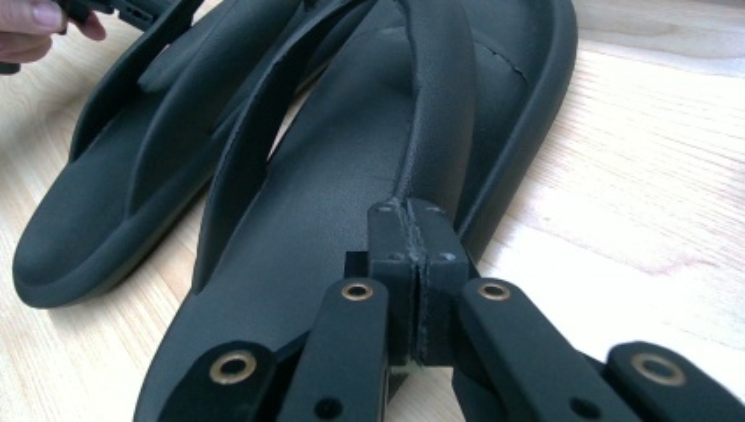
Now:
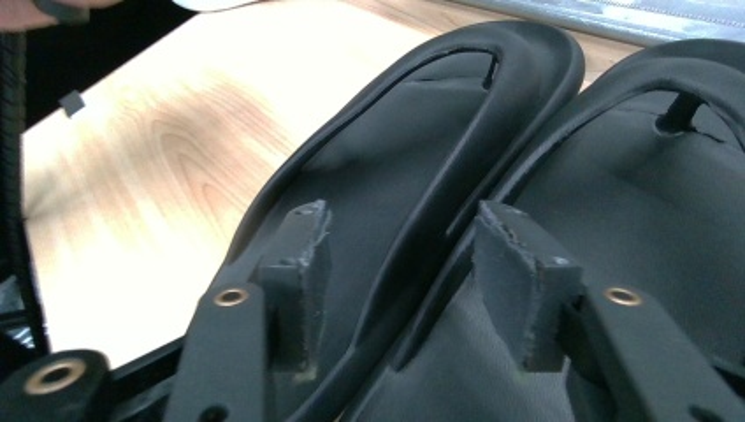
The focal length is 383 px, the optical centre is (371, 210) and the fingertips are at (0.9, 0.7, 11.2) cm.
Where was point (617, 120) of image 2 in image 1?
[387, 37]
